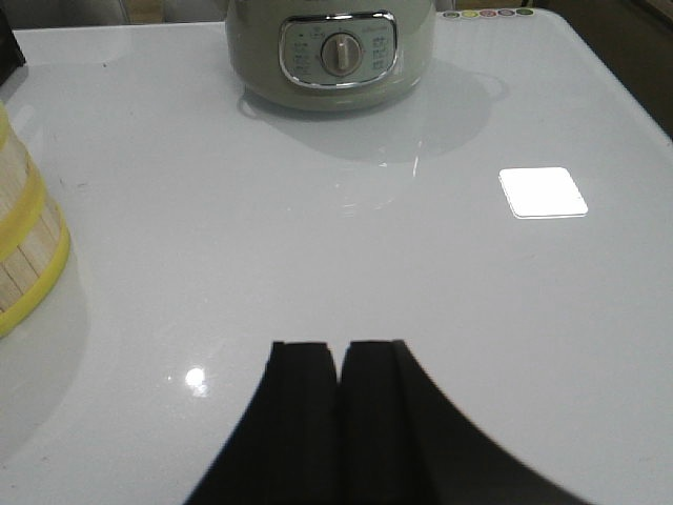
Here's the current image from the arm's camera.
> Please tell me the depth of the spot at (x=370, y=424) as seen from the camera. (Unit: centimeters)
Somewhere near 9.1 centimeters.
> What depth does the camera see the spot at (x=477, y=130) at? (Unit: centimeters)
The camera is 57.3 centimeters from the spot at (x=477, y=130).
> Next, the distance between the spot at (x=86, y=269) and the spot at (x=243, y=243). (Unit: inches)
Looks like 5.1 inches.
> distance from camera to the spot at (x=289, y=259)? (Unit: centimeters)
It's roughly 43.7 centimeters from the lens.
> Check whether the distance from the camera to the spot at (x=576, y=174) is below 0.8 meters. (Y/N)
Y
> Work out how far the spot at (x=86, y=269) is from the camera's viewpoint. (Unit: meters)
0.437 meters from the camera.
